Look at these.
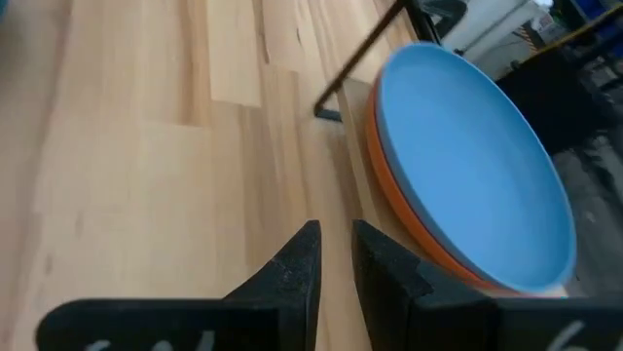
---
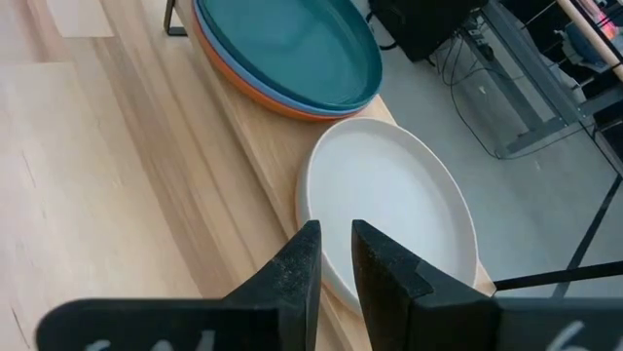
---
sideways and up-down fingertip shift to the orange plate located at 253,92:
Left 56 mm; up 31 mm
